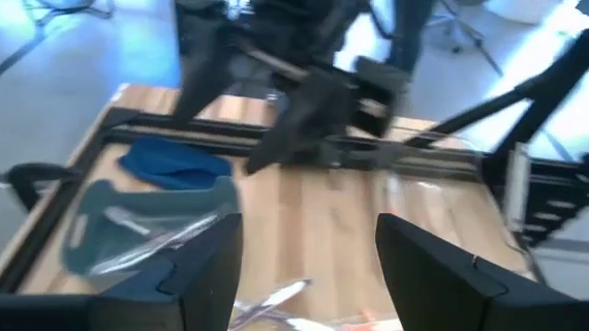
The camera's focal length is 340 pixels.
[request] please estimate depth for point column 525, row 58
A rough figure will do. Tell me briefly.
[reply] Maybe 10 feet.
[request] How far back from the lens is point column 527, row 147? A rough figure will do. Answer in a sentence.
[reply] It's roughly 2 feet from the lens.
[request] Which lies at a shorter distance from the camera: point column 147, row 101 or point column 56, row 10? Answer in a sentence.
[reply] Point column 147, row 101 is the nearer one.
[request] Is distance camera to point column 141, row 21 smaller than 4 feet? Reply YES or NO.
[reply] NO
